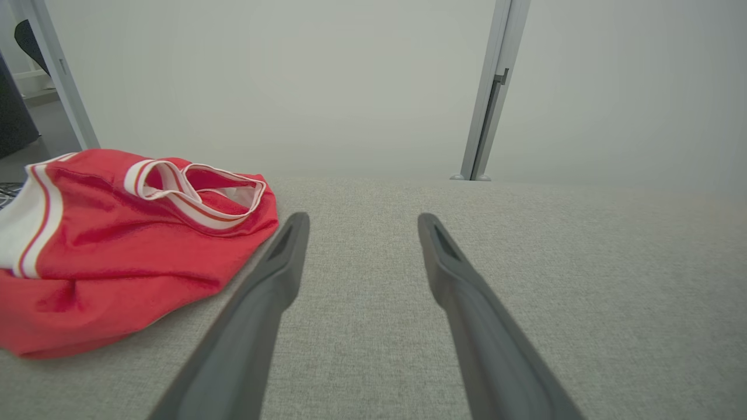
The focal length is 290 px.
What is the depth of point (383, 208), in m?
0.358
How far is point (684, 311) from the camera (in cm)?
22.8
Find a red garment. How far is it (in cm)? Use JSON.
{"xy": [133, 231], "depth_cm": 21.7}
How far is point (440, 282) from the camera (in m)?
0.080
